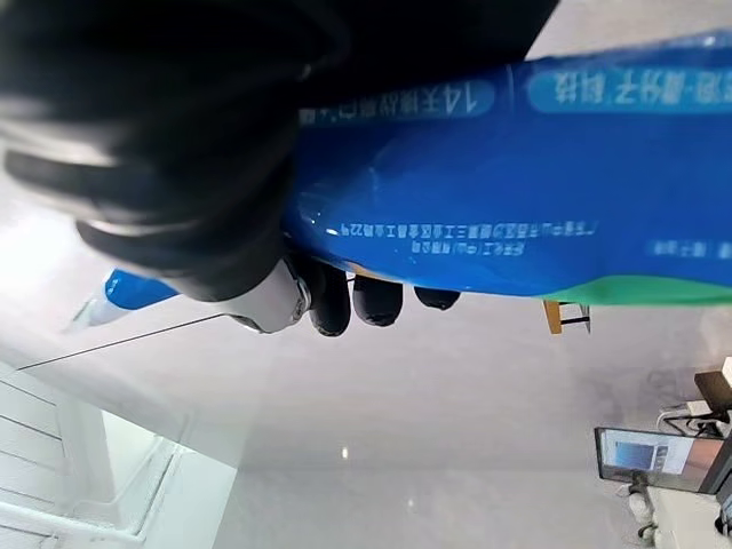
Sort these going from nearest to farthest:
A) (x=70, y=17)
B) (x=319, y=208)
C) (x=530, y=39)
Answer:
(x=70, y=17)
(x=530, y=39)
(x=319, y=208)

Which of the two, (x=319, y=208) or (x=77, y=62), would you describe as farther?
(x=319, y=208)

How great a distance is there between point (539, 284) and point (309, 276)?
6.1 cm

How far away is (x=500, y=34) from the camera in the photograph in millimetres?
62

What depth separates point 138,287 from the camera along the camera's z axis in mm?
113

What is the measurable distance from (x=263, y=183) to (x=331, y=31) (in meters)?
0.03

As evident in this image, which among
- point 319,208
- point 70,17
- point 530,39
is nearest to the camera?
point 70,17

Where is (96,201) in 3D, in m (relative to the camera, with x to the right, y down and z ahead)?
(-0.042, -0.015, 0.060)

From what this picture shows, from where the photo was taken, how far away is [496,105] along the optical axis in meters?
0.07

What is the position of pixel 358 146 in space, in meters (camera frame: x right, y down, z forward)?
(0.002, -0.030, 0.074)

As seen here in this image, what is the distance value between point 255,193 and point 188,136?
17 mm

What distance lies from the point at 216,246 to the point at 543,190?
2.52 inches

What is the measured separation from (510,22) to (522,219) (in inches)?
1.31

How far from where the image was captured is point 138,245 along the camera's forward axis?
0.222 feet

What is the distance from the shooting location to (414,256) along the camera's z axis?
0.08m

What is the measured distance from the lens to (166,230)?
2.60 inches

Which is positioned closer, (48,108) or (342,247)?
(48,108)

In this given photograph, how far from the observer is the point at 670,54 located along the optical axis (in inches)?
2.24

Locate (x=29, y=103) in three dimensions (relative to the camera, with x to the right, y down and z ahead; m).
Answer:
(-0.043, -0.025, 0.047)

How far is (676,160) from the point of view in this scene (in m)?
0.06

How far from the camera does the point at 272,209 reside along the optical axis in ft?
0.24

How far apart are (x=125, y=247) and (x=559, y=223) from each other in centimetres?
8.3
